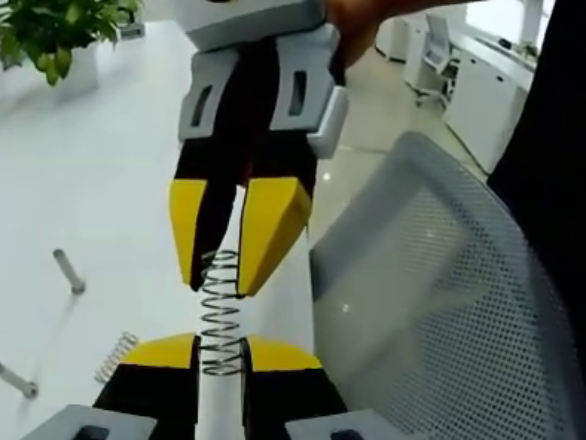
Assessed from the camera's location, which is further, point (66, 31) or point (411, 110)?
point (411, 110)

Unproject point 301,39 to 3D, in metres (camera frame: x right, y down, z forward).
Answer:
(0.008, -0.088, 0.137)

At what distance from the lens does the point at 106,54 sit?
88.3 cm

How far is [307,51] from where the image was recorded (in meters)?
0.14

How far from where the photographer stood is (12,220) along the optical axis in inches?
11.49

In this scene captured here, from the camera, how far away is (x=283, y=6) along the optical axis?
0.400 ft

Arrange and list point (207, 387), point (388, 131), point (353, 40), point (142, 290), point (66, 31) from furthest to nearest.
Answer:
point (388, 131) > point (66, 31) > point (142, 290) > point (207, 387) > point (353, 40)

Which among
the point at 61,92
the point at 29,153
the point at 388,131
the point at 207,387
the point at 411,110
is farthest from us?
the point at 411,110

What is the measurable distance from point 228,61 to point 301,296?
0.22 m

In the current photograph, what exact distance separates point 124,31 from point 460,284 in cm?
143.8

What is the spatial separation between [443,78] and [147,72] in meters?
2.76

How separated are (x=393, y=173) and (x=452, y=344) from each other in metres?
0.15

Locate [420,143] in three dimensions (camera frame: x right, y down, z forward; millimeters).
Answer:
(109, -60, 243)

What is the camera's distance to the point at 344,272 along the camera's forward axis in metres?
0.32

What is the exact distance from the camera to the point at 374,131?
2324 millimetres

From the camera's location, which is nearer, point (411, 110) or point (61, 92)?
point (61, 92)

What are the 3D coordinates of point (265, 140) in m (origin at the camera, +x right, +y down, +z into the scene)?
(-0.011, -0.033, 0.128)

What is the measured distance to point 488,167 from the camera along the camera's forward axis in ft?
6.56

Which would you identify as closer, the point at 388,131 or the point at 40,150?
the point at 40,150

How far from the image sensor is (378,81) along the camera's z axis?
10.878ft

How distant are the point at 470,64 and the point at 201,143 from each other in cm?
267.4

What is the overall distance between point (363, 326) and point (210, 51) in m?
0.27

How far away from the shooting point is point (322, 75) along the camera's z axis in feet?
0.42
